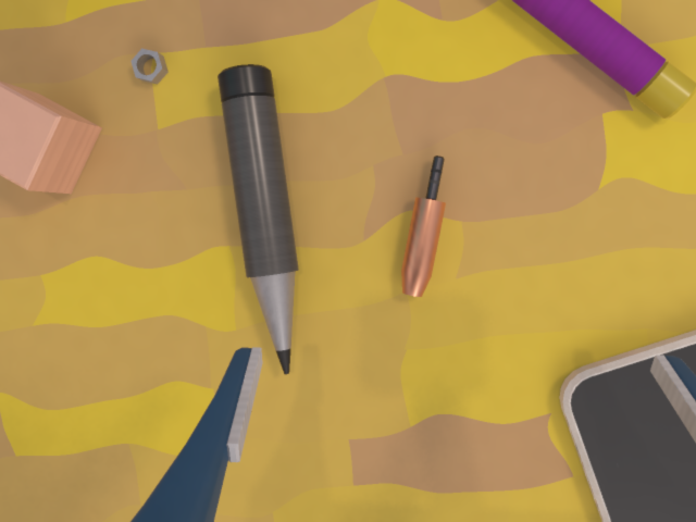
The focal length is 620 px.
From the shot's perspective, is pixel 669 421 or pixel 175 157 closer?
pixel 669 421

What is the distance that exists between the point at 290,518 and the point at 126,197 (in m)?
0.12

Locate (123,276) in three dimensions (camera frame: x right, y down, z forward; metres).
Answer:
(-0.078, 0.005, 0.216)

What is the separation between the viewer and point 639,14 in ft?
0.62

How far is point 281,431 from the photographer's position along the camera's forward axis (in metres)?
0.21

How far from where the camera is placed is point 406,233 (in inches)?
7.98

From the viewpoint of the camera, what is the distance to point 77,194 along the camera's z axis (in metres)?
0.22

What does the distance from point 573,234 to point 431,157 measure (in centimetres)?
5.2

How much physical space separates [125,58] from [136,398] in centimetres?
11.7

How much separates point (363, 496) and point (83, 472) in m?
0.10

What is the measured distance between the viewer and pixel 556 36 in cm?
19.3

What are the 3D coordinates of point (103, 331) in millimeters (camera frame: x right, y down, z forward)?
(-85, 25, 219)

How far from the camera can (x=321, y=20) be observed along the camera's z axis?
7.95 inches

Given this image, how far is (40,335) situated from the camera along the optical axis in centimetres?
22.2

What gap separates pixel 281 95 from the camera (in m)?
0.20
